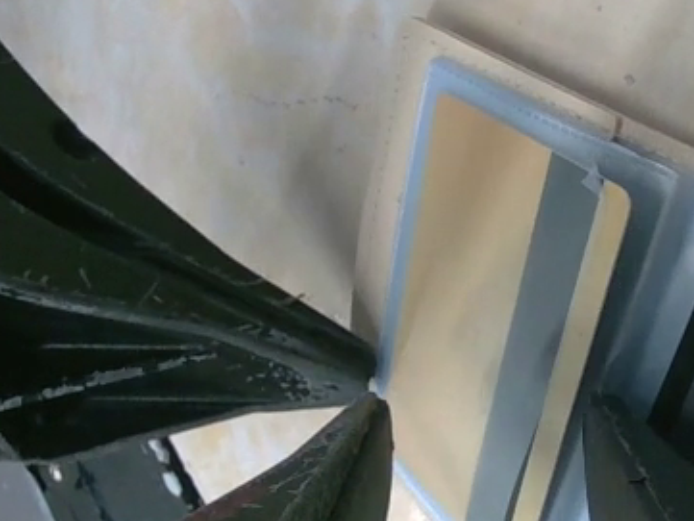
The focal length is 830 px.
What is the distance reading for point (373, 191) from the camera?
0.652ft

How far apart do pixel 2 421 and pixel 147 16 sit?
151 mm

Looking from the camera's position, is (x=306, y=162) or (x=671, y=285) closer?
(x=671, y=285)

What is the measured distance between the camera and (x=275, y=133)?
233mm

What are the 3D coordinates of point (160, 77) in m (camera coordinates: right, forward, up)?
(-0.058, 0.286, 0.058)

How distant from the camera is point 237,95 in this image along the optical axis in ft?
0.815

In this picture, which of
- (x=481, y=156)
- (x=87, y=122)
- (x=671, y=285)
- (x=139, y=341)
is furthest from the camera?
(x=87, y=122)

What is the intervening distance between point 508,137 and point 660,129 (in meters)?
0.030

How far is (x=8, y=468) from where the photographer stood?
472mm

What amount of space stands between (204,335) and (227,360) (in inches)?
0.43

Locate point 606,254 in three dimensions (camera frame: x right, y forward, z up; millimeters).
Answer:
(45, 138, 1)

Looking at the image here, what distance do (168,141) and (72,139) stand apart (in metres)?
0.107

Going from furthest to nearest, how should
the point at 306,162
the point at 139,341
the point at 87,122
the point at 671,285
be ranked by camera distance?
the point at 87,122
the point at 306,162
the point at 139,341
the point at 671,285

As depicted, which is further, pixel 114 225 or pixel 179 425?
pixel 179 425

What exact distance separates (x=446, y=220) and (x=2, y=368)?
0.097 meters

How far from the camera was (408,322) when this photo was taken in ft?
0.610

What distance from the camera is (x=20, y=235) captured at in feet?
0.531

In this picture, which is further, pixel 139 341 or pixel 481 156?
pixel 139 341

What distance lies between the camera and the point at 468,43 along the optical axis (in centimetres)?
16.7

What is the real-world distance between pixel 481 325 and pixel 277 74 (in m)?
0.100

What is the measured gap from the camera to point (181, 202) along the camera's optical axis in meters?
0.285

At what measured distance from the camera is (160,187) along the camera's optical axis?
29.6cm

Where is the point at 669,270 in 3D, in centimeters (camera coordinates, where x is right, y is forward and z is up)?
(5.4, 13.3, -0.1)
